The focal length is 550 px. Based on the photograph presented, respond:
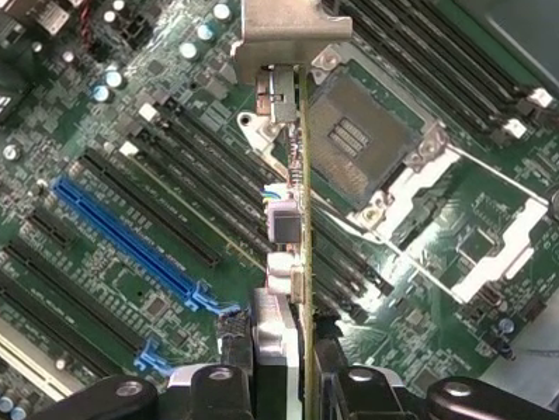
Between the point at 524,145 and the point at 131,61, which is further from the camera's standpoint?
the point at 524,145

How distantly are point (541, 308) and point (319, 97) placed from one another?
168 mm

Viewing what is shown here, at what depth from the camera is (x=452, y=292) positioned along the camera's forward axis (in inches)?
10.23

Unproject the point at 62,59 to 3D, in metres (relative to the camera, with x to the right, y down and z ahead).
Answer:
(-0.112, -0.077, 0.274)

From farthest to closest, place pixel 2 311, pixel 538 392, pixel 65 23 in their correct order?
pixel 538 392
pixel 2 311
pixel 65 23

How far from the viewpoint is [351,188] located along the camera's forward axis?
295 millimetres

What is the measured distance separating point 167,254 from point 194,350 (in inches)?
2.13

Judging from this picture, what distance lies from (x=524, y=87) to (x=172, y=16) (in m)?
0.19

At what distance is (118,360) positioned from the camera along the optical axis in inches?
11.70

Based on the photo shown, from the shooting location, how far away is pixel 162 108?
0.27m

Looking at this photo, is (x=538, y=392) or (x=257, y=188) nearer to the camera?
(x=257, y=188)

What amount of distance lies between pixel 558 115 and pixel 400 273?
11.4 cm

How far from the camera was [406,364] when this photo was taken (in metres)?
0.31

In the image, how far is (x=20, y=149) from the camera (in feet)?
0.92

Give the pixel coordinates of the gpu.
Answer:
(291, 221)

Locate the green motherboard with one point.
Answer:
(459, 233)

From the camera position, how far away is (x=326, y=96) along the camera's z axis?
0.29 m

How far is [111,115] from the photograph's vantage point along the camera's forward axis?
11.06 inches

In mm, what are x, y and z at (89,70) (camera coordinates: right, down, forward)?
(-99, -72, 277)
